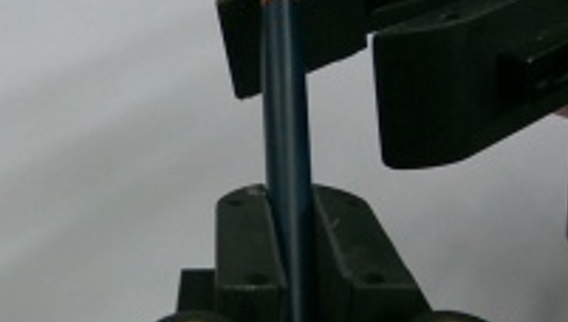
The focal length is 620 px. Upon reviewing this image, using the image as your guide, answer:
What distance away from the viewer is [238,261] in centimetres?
8.3

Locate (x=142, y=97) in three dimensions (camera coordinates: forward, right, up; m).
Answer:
(0.327, -0.076, 0.034)

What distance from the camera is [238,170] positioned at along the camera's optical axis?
31.2 centimetres

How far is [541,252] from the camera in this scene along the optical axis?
1.142 feet

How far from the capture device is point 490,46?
0.10 m

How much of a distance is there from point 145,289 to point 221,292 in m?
0.17

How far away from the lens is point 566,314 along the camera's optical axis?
12.57 inches

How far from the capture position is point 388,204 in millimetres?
333

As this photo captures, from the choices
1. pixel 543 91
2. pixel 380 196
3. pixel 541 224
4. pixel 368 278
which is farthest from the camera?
pixel 541 224

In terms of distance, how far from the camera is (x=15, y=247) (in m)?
0.23

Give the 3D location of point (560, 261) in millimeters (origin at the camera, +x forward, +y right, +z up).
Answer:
(349, 152, -56)

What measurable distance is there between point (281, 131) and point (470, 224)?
0.856 feet

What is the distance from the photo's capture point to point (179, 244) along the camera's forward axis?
26.4cm

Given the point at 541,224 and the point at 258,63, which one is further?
the point at 541,224

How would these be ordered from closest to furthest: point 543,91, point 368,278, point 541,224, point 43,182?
1. point 368,278
2. point 543,91
3. point 43,182
4. point 541,224

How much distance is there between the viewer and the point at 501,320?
0.30m

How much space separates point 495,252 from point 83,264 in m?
0.22

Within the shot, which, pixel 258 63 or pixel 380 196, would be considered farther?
pixel 380 196

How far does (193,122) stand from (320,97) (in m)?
0.09

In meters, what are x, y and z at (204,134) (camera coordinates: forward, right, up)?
(0.323, -0.042, 0.014)

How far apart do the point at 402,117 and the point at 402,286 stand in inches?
1.20

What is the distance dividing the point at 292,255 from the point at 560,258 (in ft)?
0.98

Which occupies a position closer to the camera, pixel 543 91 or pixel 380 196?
pixel 543 91
